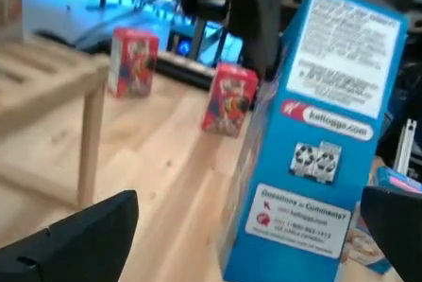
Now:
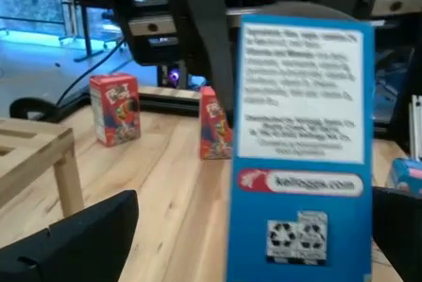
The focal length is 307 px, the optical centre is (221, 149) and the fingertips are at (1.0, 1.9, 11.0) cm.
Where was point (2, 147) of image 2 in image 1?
[49, 66]
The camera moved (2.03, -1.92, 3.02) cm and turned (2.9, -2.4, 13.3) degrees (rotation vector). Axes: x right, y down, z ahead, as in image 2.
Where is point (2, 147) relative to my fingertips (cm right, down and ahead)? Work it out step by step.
Same point in image 1: (49, 66)
Lens distortion: small
With the camera's turn undone = (49, 66) rotated by (-2.9, 2.4, -13.3) degrees = (55, 123)
Disparity in x = 55 − 2 = 53 px
Pixels from centre = 55 − 221 = -166 px
Depth = (focal length × move right − pixels from centre × move ahead) / disparity = (307 × 2.03 − (-166) × 3.02) / 53 = (623.21 − (-501.32)) / 53 = 1124.53 / 53 = 21.2 cm
Right of the camera ≈ -15.4 cm
Down from the camera ≈ -0.2 cm
From the fingertips = (right, down, depth) − fingertips = (-15.4, -0.2, 21.2) − (1.0, 1.9, 11.0) = (-16.4, -2.1, 10.2) cm
Between the fingers? no
